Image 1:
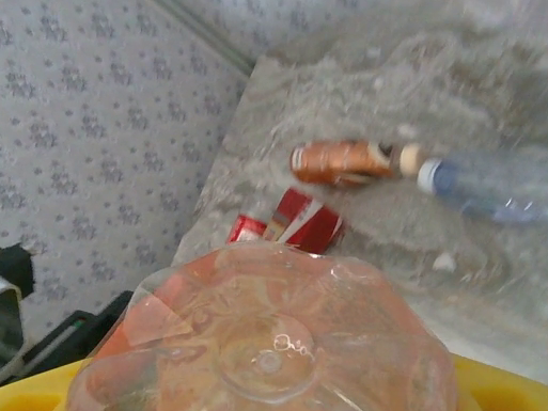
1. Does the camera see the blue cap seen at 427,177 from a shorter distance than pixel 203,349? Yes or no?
no
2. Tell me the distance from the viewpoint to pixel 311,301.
2.9 inches
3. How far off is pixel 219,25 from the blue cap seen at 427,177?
25.0 inches
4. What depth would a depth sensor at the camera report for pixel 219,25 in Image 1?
34.1 inches
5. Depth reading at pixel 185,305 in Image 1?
2.8 inches
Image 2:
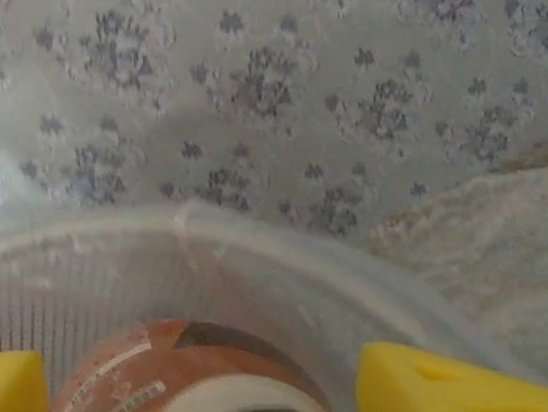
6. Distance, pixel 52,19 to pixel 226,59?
3.8 inches
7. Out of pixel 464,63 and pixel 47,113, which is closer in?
pixel 47,113
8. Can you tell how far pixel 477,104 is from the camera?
16.2 inches
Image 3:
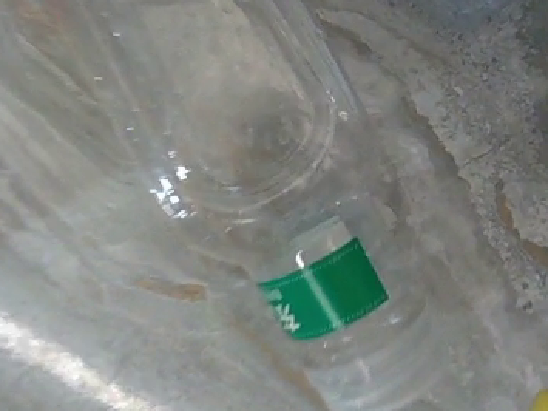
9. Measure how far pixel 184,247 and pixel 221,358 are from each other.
1.6 inches
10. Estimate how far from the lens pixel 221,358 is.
8.1 inches
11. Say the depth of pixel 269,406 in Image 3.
8.2 inches
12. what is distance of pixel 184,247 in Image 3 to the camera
7.9 inches
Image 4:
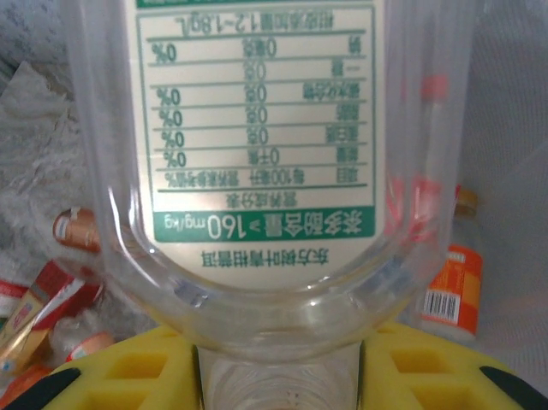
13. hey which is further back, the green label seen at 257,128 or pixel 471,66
pixel 471,66
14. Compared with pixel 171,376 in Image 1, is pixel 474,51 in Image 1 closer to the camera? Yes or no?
no
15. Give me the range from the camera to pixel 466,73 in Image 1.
19.0 inches
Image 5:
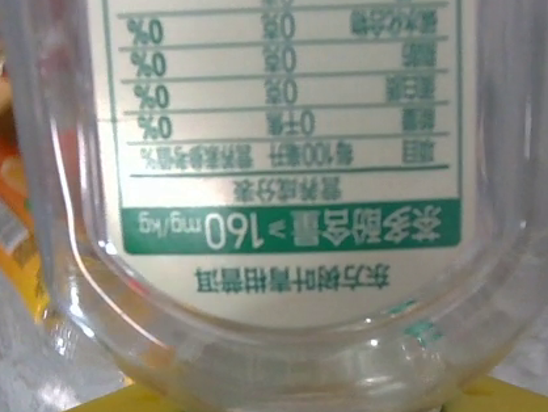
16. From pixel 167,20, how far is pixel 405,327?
1.8 inches
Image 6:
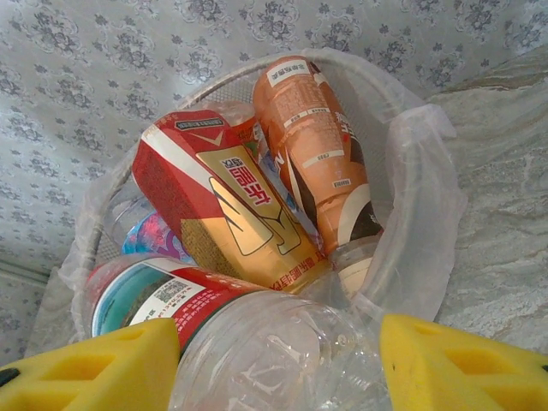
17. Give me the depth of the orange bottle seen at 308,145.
7.9 inches
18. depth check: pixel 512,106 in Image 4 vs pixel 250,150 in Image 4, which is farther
pixel 512,106 in Image 4
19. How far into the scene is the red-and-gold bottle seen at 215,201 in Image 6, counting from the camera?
7.4 inches
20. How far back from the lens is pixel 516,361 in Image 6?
2.5 inches
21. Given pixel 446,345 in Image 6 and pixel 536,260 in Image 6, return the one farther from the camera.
pixel 536,260 in Image 6
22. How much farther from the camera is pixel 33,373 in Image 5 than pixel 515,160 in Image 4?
4.0 inches
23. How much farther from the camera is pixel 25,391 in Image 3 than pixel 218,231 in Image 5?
5.8 inches
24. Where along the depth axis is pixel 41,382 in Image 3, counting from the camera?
8.2 inches
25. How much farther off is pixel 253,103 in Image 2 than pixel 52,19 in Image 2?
2.8 inches
